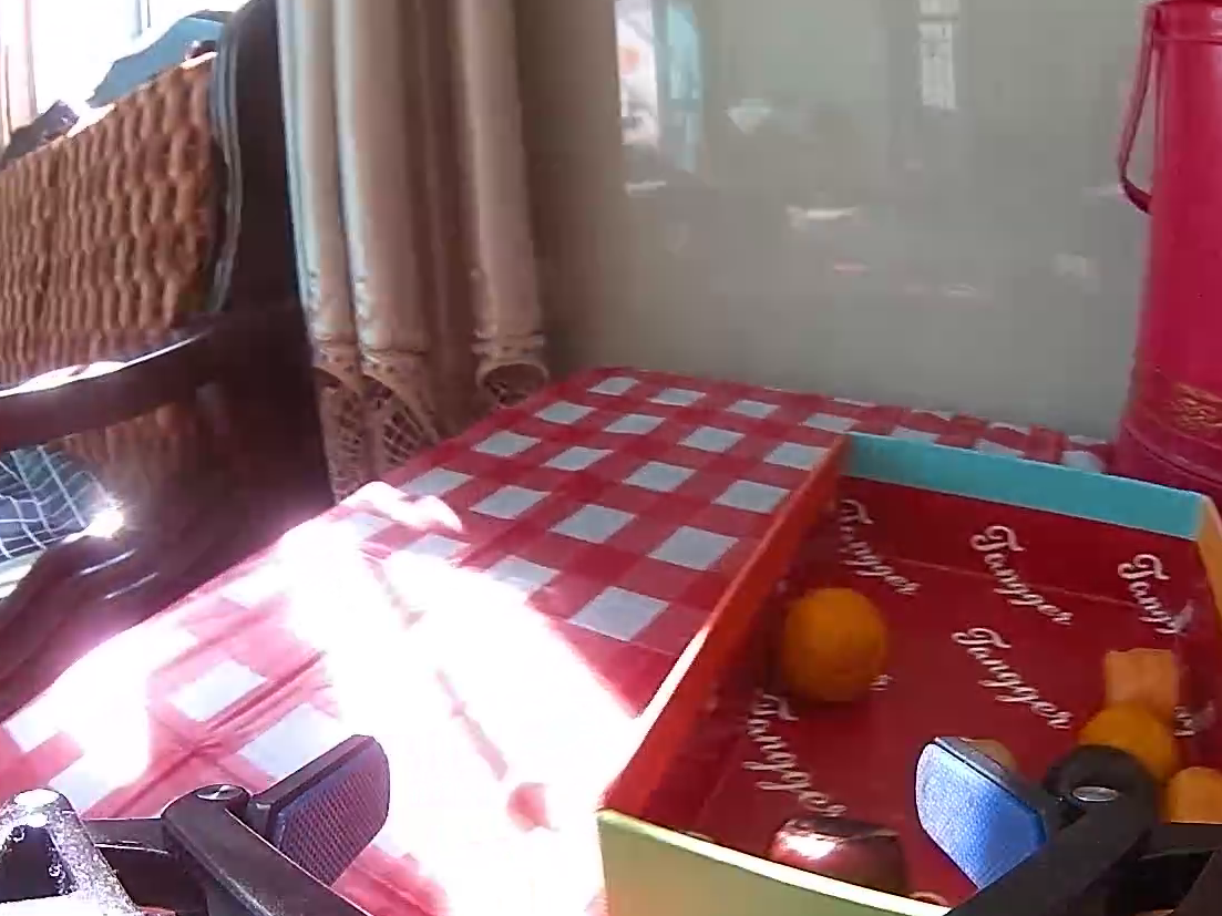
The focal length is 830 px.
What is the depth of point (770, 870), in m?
0.150
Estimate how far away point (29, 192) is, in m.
0.882
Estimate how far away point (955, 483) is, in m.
0.336
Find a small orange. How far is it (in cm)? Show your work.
Position in the image: (832, 631)
Edge pixels: (832, 587), (832, 701)
Size in the image = 701 - 587 = 114 px
True size ≈ 3.7 cm
Depth = focal length × true size / size in the image = 830 × 3.7 / 114 = 26.9 cm
